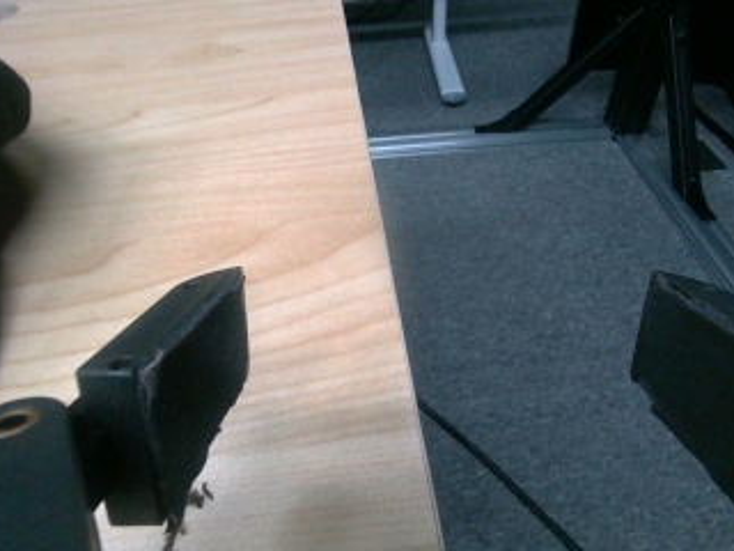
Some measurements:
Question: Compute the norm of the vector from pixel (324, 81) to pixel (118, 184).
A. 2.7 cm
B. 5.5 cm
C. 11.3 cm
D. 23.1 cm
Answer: C.

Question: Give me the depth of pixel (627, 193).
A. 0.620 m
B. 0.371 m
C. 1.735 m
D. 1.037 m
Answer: D.

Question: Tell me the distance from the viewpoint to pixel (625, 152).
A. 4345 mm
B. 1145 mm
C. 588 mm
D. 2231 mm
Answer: B.

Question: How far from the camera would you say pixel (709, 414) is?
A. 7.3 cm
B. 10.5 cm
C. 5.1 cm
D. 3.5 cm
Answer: A.

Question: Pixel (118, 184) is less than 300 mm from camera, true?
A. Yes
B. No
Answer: A.

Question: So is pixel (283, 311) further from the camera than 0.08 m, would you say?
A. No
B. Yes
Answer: B.

